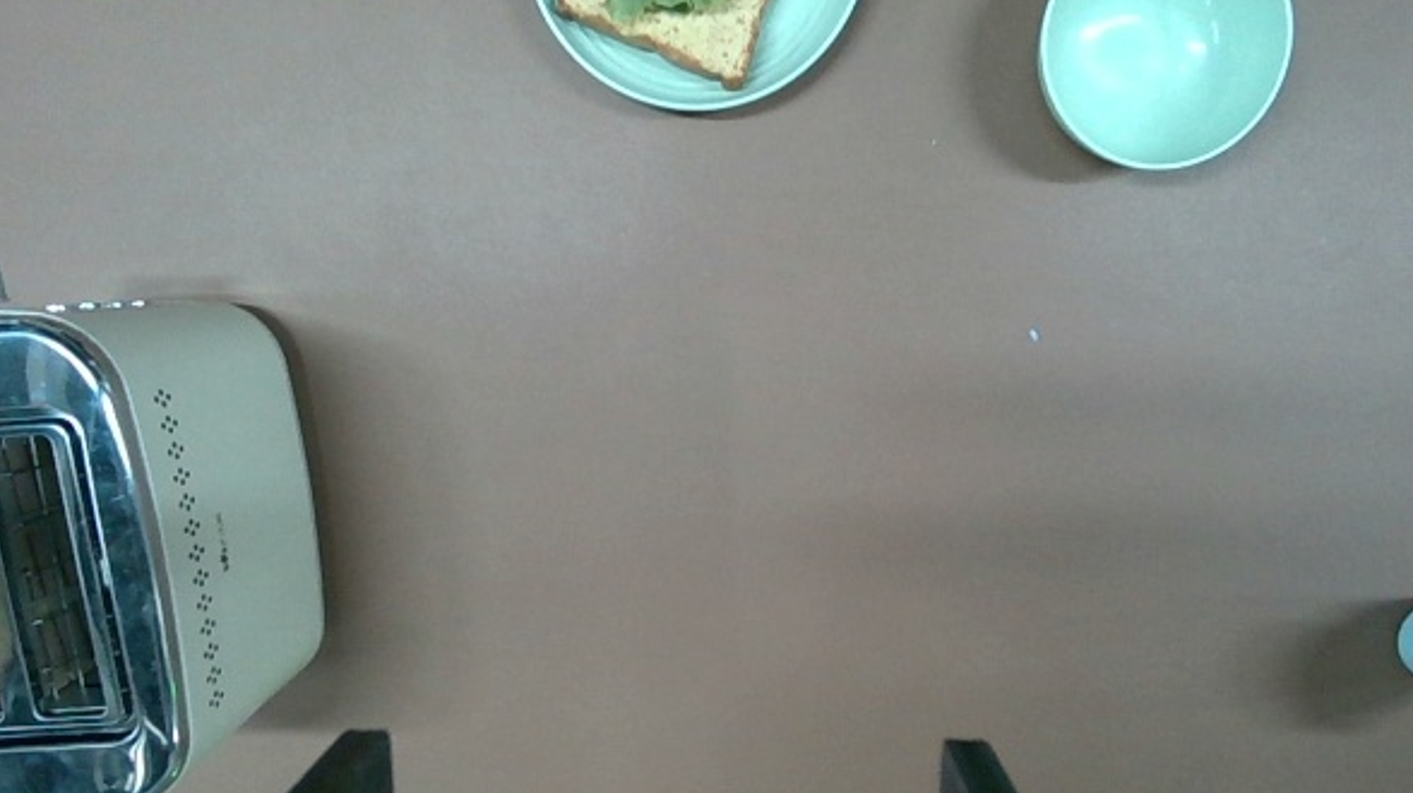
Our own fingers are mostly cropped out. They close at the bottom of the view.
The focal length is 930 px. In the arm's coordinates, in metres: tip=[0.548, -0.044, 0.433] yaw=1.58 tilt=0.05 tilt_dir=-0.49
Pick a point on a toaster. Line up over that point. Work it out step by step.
Toaster: pixel (138, 585)
Spot straight below the gripper: (728, 442)
Offset right in the picture ≈ -0.278 m
Offset up in the picture ≈ -0.040 m
Picture right, in the arm's axes = (cos(yaw), sin(yaw)) = (cos(1.58), sin(1.58)) = (-0.009, 1.000)
Picture up, in the arm's axes = (-sin(yaw), cos(yaw)) = (-1.000, -0.009)
Move = offset right × picture right + offset up × picture up = -0.278 × (-0.009, 1.000) + (-0.040) × (-1.000, -0.009) = (0.043, -0.278) m
New position = tip + move = (0.548, -0.044) + (0.043, -0.278) = (0.591, -0.322) m
Distance to move = √(0.043² + (-0.278)²) = 0.281 m
Already lined up (within 0.02 m)? 0.281 ≥ 0.02, so no
